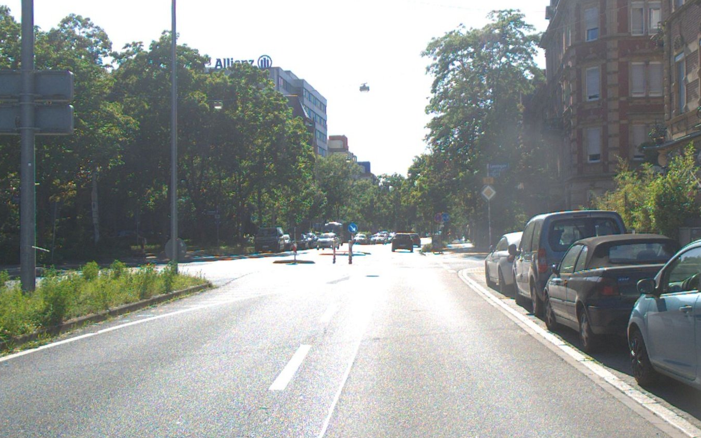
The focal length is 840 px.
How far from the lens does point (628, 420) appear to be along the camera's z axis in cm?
677

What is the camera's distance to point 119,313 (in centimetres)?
1467

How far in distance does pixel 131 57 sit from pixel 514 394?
57809 mm

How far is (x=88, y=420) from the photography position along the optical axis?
22.2 feet

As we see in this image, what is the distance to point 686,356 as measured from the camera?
7277mm

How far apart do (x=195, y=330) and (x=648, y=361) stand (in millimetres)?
7050

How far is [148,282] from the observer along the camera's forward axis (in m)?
17.4

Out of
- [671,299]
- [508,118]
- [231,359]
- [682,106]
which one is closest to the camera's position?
[671,299]

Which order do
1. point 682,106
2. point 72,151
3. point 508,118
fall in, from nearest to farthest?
point 682,106 < point 72,151 < point 508,118

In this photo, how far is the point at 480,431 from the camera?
659 centimetres

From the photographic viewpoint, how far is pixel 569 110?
52.3 metres

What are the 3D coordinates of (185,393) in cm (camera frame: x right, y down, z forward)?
(-157, 158, 800)

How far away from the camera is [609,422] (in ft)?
22.4

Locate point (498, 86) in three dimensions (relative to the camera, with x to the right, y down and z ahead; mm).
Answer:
(12474, -10701, 70124)

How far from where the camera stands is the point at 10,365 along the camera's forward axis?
9575mm

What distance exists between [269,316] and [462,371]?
6.39 metres

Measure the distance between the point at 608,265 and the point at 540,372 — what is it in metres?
2.03

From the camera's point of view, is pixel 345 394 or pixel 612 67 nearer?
pixel 345 394

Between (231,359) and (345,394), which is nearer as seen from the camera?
(345,394)

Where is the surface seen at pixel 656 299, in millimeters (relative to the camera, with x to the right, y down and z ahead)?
(2984, 750, 8005)

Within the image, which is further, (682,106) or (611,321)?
(682,106)

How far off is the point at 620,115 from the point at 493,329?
39.1m

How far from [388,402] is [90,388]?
9.36ft
